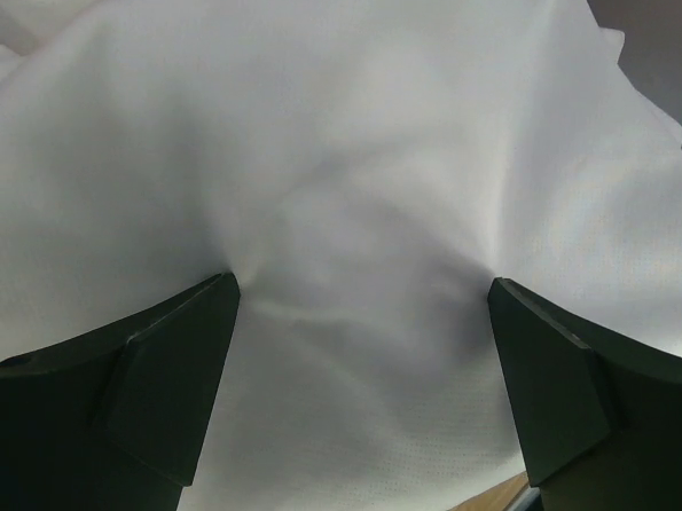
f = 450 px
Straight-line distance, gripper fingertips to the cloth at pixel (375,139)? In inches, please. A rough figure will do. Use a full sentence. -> The cloth at pixel (375,139) lies roughly 2 inches from the fingertips.
